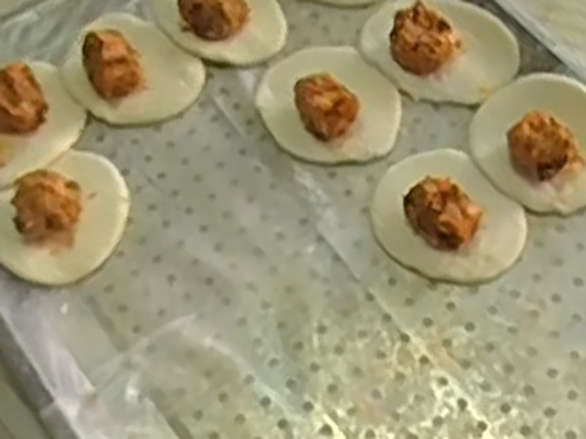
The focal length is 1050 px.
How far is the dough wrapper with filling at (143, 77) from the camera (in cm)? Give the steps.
Edges: (61, 69), (206, 69)
True size ≈ 9.5 cm
Size in the image = 206 - 61 = 145 px
Depth = focal length · true size / size in the image = 1050 · 9.5 / 145 = 68.8 cm
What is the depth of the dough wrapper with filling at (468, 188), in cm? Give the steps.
Edges: (370, 216), (527, 217)
True size ≈ 9.4 cm
Size in the image = √((527 - 370)² + (217 - 216)²) = 157 px
Depth = focal length · true size / size in the image = 1050 · 9.4 / 157 = 62.9 cm
